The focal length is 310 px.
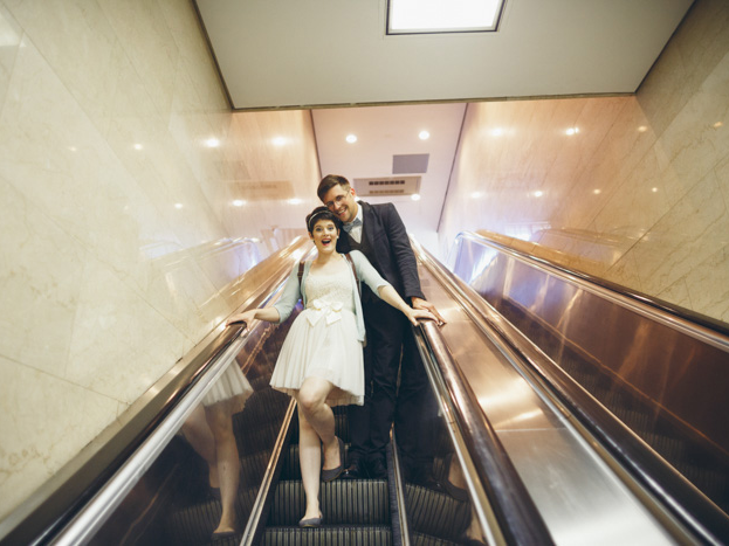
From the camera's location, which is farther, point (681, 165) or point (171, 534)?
point (681, 165)

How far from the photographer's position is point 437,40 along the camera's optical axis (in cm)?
286

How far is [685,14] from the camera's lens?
261 centimetres

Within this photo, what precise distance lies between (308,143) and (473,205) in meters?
4.57

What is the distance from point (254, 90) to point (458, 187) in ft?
25.0

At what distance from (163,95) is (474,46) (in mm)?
2653

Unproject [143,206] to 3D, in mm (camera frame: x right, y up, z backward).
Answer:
(-1303, 392, -1782)

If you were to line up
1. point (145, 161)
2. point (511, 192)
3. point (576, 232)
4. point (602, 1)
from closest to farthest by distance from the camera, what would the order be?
point (145, 161) < point (602, 1) < point (576, 232) < point (511, 192)

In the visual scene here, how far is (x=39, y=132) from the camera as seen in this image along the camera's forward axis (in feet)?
3.82

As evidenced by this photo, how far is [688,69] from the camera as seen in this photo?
8.49 feet

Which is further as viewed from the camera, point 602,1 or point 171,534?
point 602,1

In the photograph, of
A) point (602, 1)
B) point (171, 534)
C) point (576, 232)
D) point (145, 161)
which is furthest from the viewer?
point (576, 232)

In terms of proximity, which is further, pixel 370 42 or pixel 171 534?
pixel 370 42

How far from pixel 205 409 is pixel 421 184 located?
10.7 meters

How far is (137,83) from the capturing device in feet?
6.03

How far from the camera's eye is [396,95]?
3391 millimetres

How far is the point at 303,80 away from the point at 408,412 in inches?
124

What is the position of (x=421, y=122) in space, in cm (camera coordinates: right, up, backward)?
(152, 408, -861)

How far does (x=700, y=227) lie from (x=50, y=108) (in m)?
3.96

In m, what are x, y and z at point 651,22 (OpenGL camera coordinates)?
(2.31, 2.03, -2.68)

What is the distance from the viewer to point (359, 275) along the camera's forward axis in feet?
7.13

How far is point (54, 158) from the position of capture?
1.22 m

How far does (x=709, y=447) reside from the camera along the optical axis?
1.74 m
